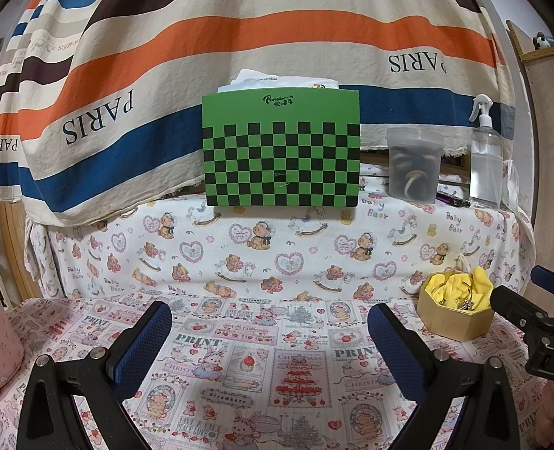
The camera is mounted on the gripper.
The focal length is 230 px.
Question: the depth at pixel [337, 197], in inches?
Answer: 9.9 in

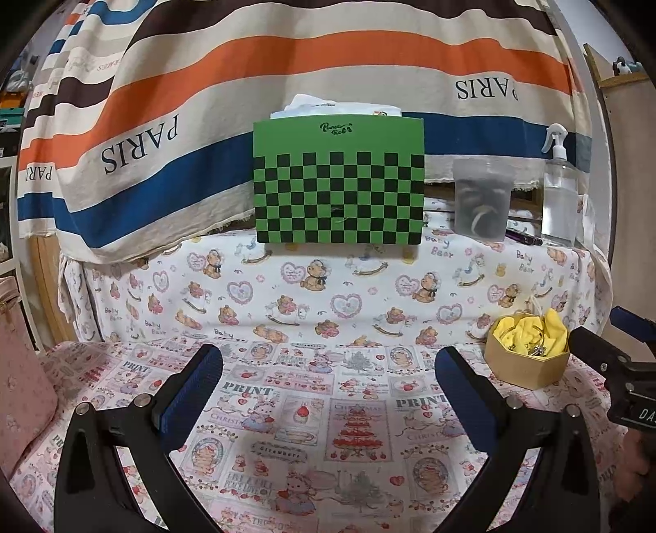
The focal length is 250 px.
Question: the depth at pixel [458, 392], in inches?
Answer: 3.1 in

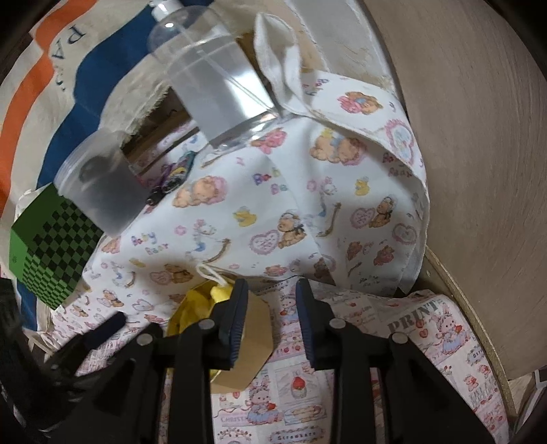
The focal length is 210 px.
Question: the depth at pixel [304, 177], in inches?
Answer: 5.7 in

